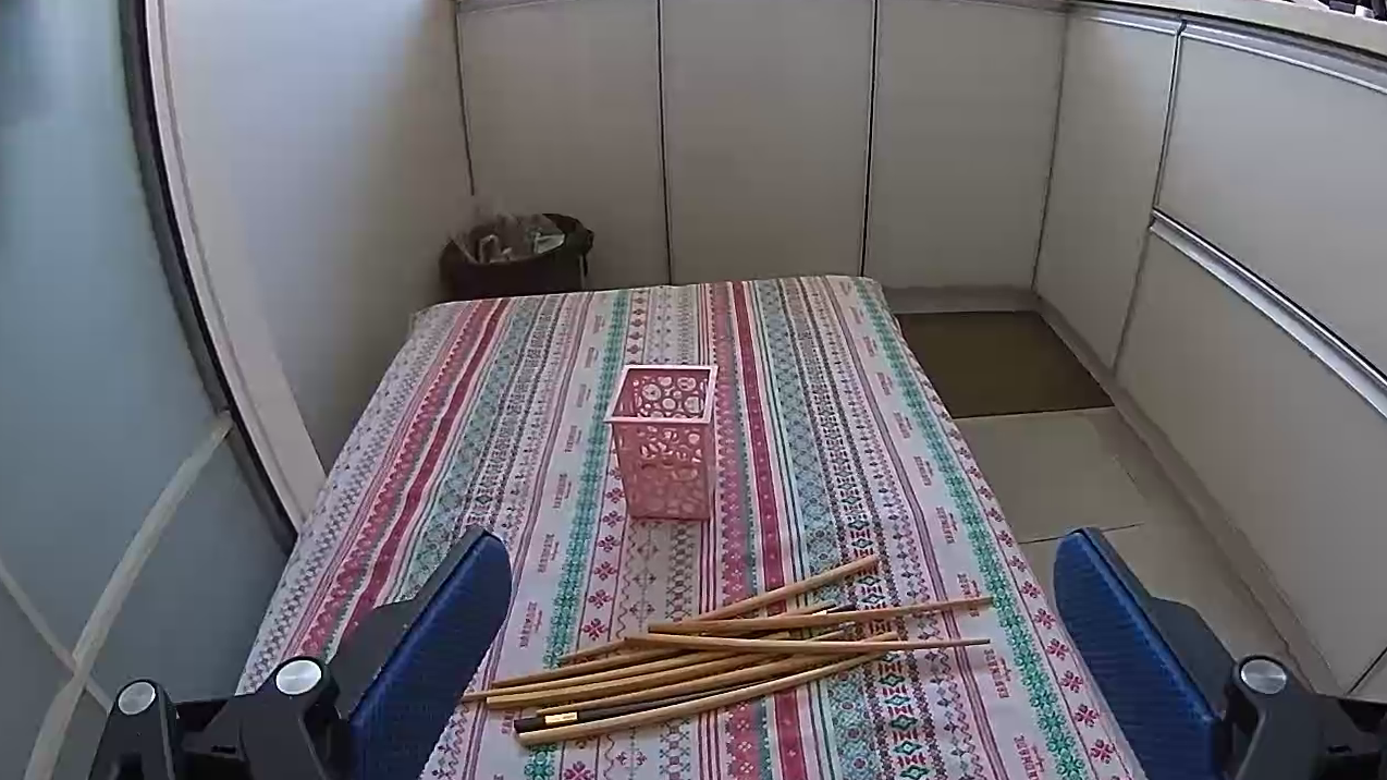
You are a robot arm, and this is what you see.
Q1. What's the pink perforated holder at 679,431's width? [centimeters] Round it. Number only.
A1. 7

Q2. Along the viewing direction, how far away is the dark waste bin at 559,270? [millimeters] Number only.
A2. 1103

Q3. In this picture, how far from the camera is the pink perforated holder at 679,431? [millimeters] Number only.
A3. 481

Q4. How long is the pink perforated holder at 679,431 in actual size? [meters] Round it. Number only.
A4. 0.12

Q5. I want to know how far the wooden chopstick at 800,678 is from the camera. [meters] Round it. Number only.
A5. 0.39

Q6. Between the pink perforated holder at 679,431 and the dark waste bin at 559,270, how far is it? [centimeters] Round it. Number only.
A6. 72

